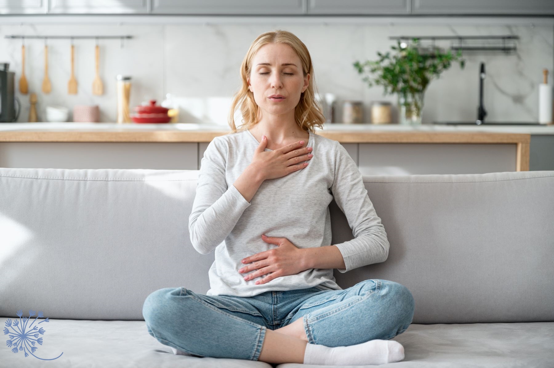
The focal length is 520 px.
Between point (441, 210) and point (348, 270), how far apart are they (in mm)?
334

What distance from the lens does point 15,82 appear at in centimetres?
364

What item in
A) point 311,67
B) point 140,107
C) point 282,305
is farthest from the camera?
point 140,107

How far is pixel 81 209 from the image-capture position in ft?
4.83

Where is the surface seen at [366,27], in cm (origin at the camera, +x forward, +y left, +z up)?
(362, -62, 109)

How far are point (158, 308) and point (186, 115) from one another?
2.71m

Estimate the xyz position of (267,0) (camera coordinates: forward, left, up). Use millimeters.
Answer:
(3344, 60, 1182)

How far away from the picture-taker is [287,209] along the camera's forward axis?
1346mm

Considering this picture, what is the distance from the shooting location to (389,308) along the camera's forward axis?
1.15 m

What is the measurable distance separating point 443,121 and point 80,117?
2539mm

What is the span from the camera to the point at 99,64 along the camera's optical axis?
3.64 m

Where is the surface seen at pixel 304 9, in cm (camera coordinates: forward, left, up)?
(338, -18, 114)

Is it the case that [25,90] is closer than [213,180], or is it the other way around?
[213,180]

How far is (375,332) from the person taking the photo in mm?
1149

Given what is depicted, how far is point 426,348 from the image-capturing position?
3.98 feet

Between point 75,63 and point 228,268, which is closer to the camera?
point 228,268

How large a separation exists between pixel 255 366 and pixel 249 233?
1.17ft

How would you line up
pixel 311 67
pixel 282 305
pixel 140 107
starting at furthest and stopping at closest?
pixel 140 107 > pixel 311 67 > pixel 282 305

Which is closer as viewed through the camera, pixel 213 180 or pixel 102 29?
pixel 213 180

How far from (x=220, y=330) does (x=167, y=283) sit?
0.37 meters

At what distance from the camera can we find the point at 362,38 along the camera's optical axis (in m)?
3.63

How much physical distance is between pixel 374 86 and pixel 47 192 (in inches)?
104

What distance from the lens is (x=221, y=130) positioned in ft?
9.00
